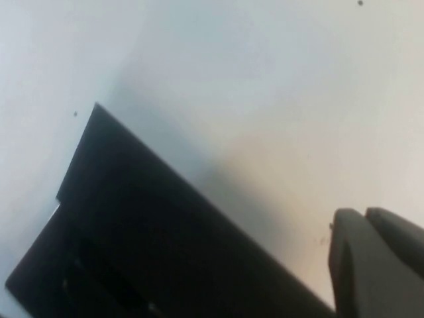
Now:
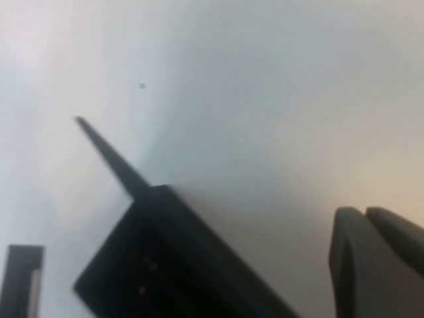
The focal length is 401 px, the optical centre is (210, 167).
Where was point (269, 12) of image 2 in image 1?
[178, 57]
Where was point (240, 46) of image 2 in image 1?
[156, 82]
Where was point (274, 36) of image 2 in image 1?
[182, 76]
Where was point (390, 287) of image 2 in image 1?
on the gripper
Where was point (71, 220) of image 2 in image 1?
[9, 226]
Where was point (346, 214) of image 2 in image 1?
on the gripper
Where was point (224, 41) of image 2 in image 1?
[144, 77]
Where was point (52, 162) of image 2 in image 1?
out of view
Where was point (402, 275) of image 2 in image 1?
on the gripper
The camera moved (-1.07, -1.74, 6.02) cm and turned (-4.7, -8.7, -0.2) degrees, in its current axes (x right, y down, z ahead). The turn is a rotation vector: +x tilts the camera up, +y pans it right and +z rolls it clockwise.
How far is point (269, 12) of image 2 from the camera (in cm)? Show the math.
Match in image 1: (178, 57)
Lens distortion: small
Corrected for the turn = (178, 57) rotated by (4.7, 8.7, 0.2) degrees = (239, 21)
Shift in x = 239 − 269 = -30 px
Pixels from centre = 239 − 210 = 29 px
Depth = (focal length × move right − pixels from centre × move ahead) / shift = (401 × (-1.07) − 29 × 6.02) / (-30) = (-429.07 − 174.58) / (-30) = -603.65 / (-30) = 20.1 cm
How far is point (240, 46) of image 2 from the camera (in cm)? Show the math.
Match in image 1: (156, 82)
Lens distortion: small
Corrected for the turn = (156, 82) rotated by (4.7, 8.7, 0.2) degrees = (217, 48)
Shift in x = 217 − 240 = -23 px
Pixels from centre = 217 − 210 = 7 px
Depth = (focal length × move right − pixels from centre × move ahead) / shift = (401 × (-1.07) − 7 × 6.02) / (-23) = (-429.07 − 42.14) / (-23) = -471.21 / (-23) = 20.5 cm
